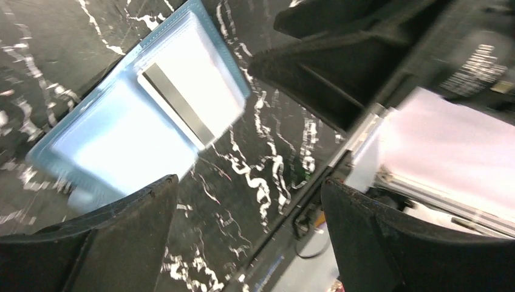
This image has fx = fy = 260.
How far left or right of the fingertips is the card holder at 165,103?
2.5 inches to the left

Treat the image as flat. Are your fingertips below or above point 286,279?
above

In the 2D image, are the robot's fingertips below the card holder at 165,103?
yes

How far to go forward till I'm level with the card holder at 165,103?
2.8 inches

